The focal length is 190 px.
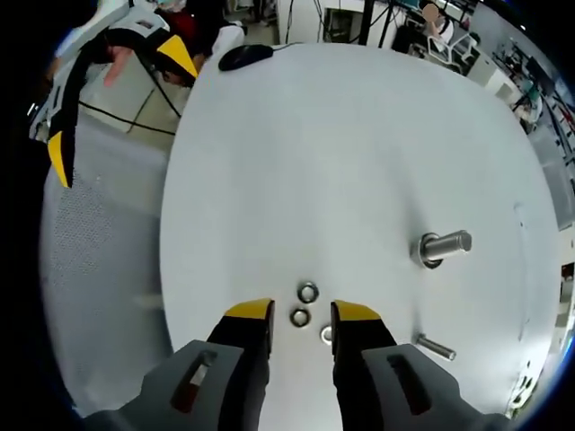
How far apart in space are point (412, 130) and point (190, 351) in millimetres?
307

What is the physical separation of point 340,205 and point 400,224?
6.6 centimetres

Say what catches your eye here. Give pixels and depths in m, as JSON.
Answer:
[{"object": "large upright steel bolt", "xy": [440, 245], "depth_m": 0.122}, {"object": "white tabletop", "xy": [359, 135], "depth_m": 0.202}]

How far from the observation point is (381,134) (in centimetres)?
20.2

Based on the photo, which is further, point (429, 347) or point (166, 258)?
point (166, 258)

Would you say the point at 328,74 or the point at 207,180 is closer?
the point at 207,180

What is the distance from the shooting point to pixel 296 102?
220mm

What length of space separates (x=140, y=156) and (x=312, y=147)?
0.713ft

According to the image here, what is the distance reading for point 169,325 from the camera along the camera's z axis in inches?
5.82

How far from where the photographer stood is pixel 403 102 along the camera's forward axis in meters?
0.223

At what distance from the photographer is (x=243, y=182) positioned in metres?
0.189

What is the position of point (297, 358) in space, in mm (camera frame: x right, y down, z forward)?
(3, 126, 139)

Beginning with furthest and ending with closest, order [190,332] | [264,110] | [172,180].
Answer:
1. [264,110]
2. [172,180]
3. [190,332]

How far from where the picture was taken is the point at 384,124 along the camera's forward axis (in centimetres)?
20.7

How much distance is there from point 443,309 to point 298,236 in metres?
0.179

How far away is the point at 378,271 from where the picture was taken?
0.159m

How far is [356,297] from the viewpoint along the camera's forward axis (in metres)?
0.153

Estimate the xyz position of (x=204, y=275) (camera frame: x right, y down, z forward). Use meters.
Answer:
(-0.087, 0.054, 0.164)
